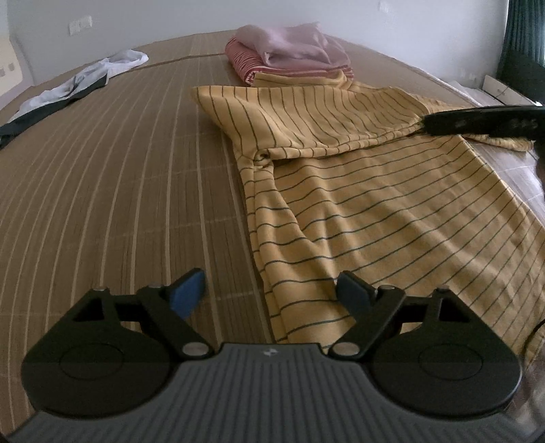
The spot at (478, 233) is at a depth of 18.3cm.
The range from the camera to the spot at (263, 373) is 5.2cm.
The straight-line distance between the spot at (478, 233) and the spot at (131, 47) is 181.2cm.
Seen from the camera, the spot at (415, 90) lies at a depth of 45.1cm.
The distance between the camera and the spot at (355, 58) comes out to 63.3cm.
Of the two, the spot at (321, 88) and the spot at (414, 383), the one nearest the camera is the spot at (414, 383).
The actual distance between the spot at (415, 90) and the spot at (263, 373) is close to 59.9cm.
